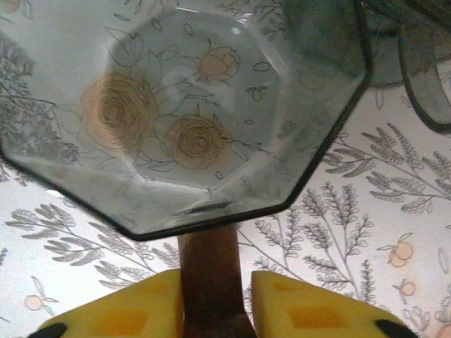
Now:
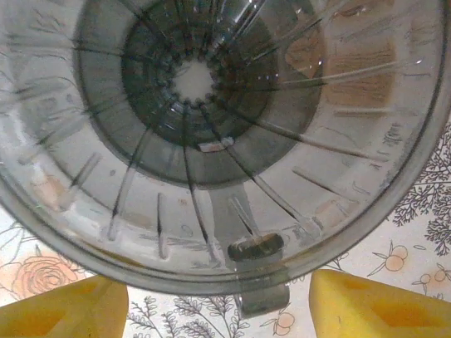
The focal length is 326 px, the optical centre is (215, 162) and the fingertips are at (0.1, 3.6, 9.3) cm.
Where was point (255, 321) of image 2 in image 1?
[373, 242]
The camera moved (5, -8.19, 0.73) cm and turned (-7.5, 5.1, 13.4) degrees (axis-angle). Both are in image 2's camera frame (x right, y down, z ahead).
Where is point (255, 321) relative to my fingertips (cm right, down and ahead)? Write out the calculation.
Same point in image 1: (373, 242)
Lens distortion: small
With the camera's turn undone = (373, 242) rotated by (7.5, -5.1, -13.4) degrees = (345, 163)
Parallax in y = 163 − 321 = -158 px
Pixels from centre = 163 − 162 = 1 px
Depth = (focal length × move down − pixels from centre × move ahead) ÷ parallax = (326 × (-8.19) − 1 × 0.73) ÷ (-158) = (-2669.94 − 0.73) ÷ (-158) = -2670.67 ÷ (-158) = 16.9 cm
Right of the camera = (x − centre x) × depth ÷ focal length = (255 − 215) × 16.9 ÷ 326 = 2.1 cm
Down from the camera = (y − centre y) × depth ÷ focal length = (321 − 162) × 16.9 ÷ 326 = 8.2 cm
Offset = (right, down, depth) − fingertips = (2.1, 8.2, 16.9) − (0.1, 3.6, 9.3) = (2.0, 4.6, 7.6) cm
Would closing now pinch that exact spot? no
